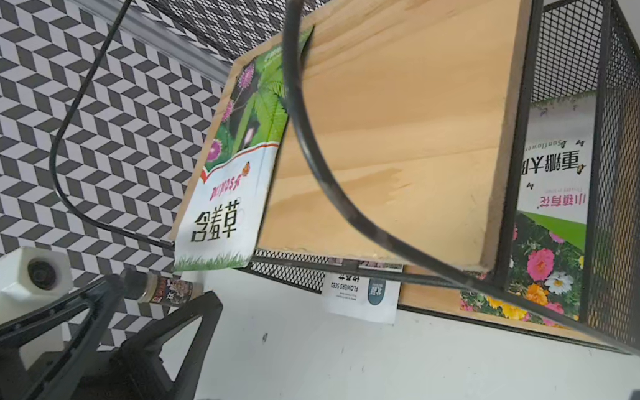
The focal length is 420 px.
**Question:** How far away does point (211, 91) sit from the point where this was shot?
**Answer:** about 935 mm

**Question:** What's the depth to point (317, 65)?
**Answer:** about 224 mm

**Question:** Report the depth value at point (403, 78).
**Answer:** about 167 mm

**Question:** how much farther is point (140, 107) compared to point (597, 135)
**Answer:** about 678 mm

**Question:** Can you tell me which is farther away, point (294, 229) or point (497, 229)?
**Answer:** point (294, 229)

